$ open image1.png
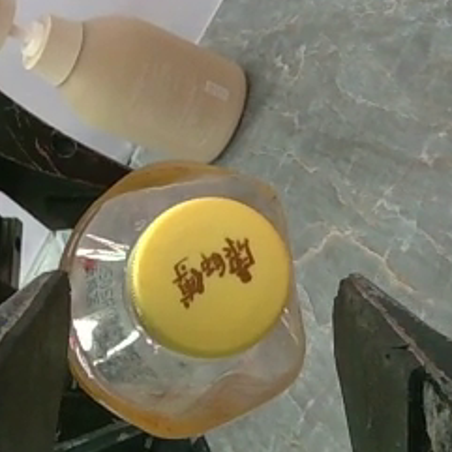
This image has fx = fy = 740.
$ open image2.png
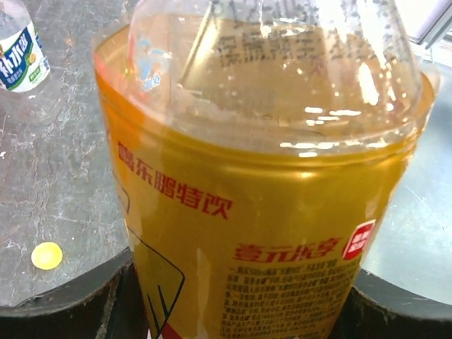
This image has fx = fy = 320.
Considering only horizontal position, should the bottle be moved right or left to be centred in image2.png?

right

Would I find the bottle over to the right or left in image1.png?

left

